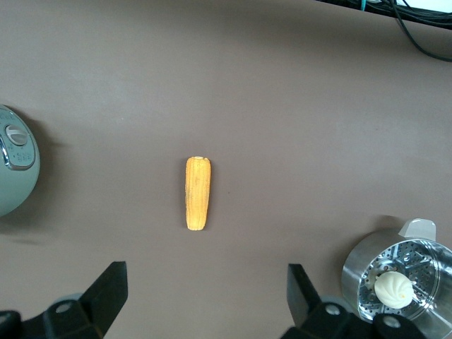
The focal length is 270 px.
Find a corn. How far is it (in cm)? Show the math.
Location: (196, 169)
Edge pixels: (196, 230), (198, 156)
Span in pixels = √((198 − 196)² + (230 − 156)²) = 74 px
True span ≈ 15.5 cm
Depth = focal length × true span ÷ span in pixels = 270 × 15.5 ÷ 74 = 56.6 cm
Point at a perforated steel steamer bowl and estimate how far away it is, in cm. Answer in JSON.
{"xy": [408, 251], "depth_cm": 62.9}
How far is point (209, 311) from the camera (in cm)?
62.9
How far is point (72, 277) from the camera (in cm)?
61.0
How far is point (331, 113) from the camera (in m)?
0.599
